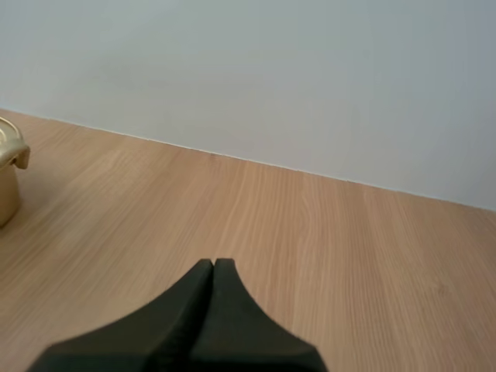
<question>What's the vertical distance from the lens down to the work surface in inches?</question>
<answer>8.7</answer>
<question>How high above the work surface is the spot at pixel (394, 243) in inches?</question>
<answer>0.0</answer>
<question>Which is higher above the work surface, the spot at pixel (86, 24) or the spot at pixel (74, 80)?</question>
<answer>spot at pixel (86, 24)</answer>
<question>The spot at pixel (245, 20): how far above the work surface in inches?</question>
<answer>7.1</answer>
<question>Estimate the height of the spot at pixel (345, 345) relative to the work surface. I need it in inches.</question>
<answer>0.0</answer>
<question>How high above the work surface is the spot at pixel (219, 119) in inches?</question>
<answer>2.2</answer>
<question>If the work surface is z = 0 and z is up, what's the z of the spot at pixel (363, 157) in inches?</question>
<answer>1.6</answer>
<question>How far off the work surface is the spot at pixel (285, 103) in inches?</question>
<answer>3.7</answer>
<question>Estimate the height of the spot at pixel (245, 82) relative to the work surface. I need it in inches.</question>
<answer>4.3</answer>
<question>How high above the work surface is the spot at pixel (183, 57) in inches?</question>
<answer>5.0</answer>
